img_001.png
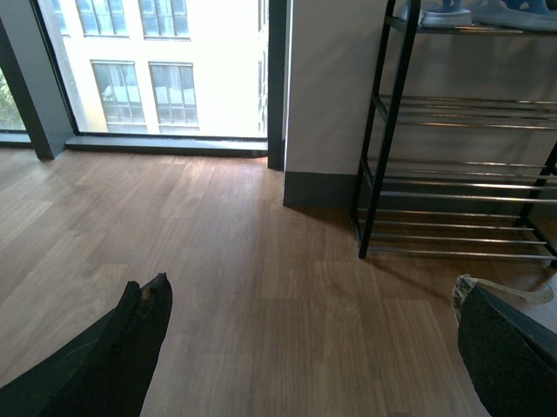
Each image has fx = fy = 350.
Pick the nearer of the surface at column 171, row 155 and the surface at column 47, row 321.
The surface at column 47, row 321.
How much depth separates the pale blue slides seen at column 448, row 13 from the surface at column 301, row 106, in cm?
Roughly 30.2 centimeters.
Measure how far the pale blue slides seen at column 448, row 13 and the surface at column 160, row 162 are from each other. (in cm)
Roughly 104.5 centimeters.
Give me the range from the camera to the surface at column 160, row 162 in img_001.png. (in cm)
Roughly 131.4 centimeters.
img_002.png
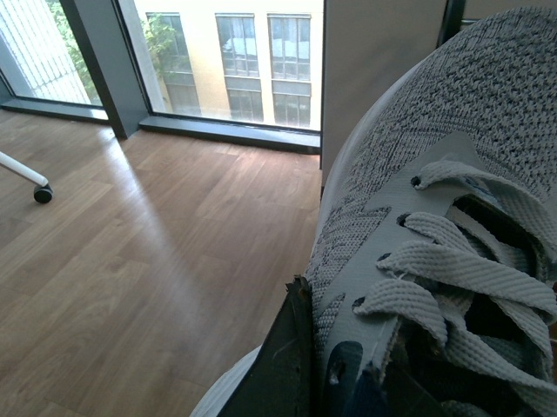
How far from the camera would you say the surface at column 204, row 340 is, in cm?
Roughly 72.4 centimeters.
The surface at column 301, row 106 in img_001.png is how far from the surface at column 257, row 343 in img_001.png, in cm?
Roughly 58.2 centimeters.
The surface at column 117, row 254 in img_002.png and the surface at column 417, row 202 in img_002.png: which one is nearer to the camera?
The surface at column 417, row 202 in img_002.png.
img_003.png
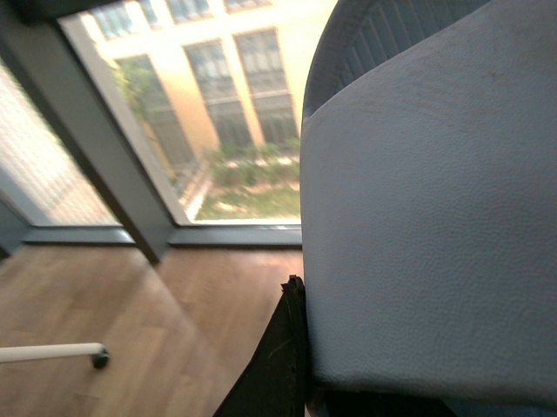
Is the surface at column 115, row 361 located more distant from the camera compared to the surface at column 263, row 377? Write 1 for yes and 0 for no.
1
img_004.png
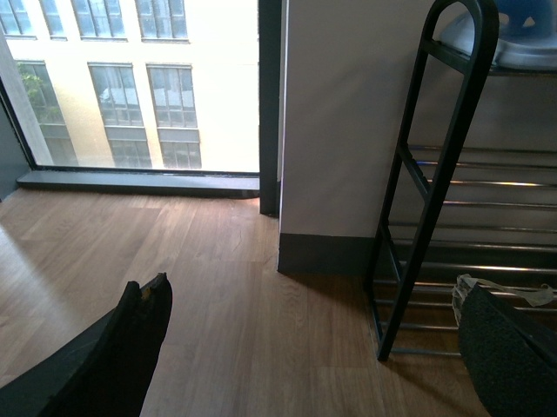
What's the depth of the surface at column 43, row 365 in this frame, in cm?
Roughly 6.4 centimeters.
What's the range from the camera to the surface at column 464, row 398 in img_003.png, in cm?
Roughly 5.6 centimeters.
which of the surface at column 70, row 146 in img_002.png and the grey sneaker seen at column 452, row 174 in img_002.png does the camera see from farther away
The surface at column 70, row 146 in img_002.png.
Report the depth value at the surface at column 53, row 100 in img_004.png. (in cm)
Roughly 107.0 centimeters.
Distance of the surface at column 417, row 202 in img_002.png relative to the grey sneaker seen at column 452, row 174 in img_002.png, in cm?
Roughly 1.3 centimeters.
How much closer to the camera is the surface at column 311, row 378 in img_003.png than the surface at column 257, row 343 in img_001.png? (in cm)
58.3 centimeters.
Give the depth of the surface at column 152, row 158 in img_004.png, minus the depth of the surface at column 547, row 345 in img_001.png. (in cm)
109.9 centimeters.
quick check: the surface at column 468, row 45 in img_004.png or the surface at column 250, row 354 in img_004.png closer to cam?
The surface at column 468, row 45 in img_004.png.
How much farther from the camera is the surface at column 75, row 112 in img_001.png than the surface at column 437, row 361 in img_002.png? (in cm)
133.8 centimeters.
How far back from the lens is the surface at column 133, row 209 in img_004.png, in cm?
Roughly 105.3 centimeters.
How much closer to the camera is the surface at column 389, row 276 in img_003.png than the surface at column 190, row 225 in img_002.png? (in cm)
96.6 centimeters.
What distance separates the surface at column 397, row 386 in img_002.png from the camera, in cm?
Roughly 6.0 centimeters.
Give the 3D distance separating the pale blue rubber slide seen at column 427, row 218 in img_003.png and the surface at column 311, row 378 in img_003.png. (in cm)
Roughly 4.0 centimeters.
